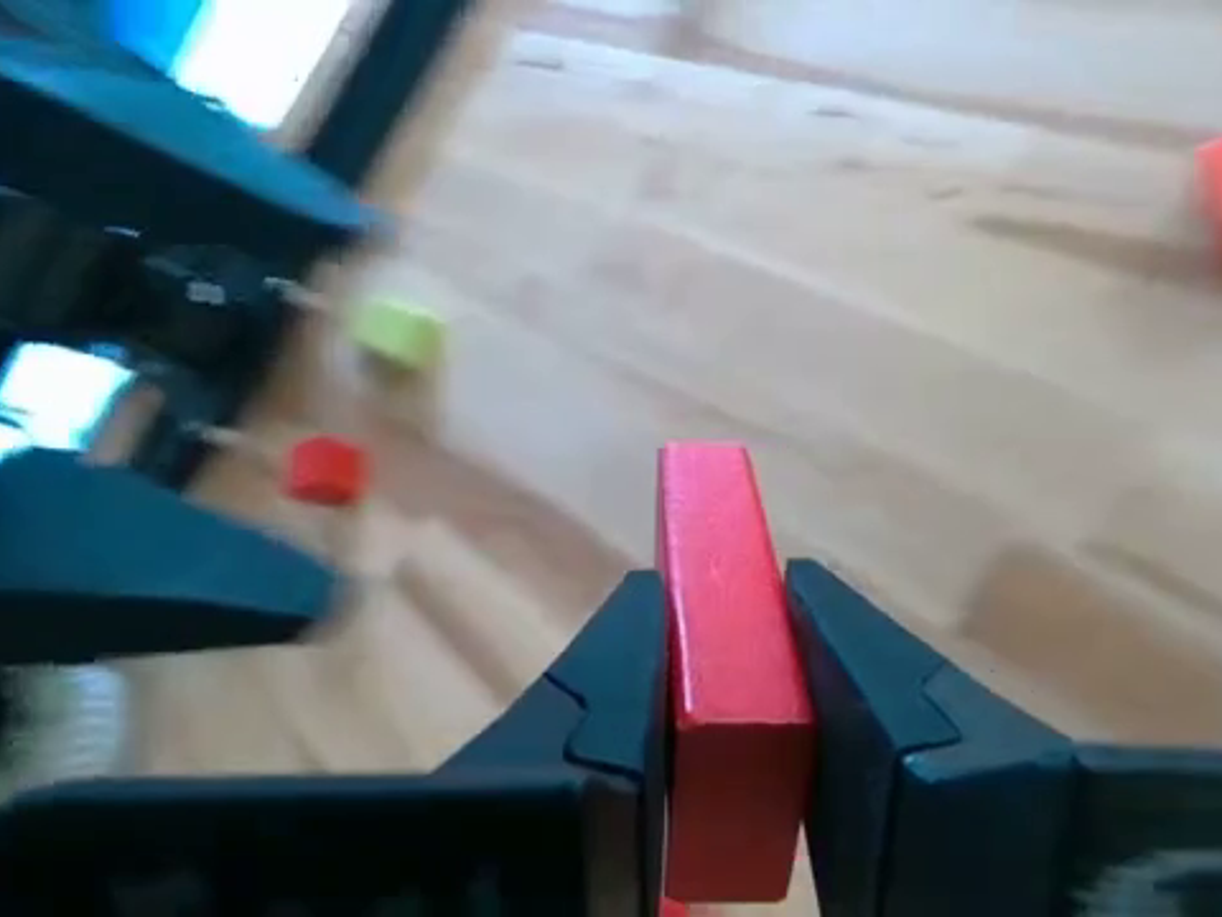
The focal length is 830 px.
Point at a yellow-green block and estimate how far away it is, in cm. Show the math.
Position in the image: (395, 327)
Edges: (389, 361), (408, 303)
Span in the image = √((408 − 389)² + (361 − 303)²) = 61 px
Physical span ≈ 3.6 cm
Depth = focal length × physical span / span in the image = 830 × 3.6 / 61 = 49.0 cm
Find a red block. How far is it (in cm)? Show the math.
Position in the image: (327, 472)
Edges: (287, 465), (365, 476)
Span in the image = √((365 − 287)² + (476 − 465)²) = 79 px
Physical span ≈ 4.2 cm
Depth = focal length × physical span / span in the image = 830 × 4.2 / 79 = 44.1 cm
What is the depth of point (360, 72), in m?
0.60
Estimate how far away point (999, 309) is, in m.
0.30
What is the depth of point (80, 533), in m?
0.13
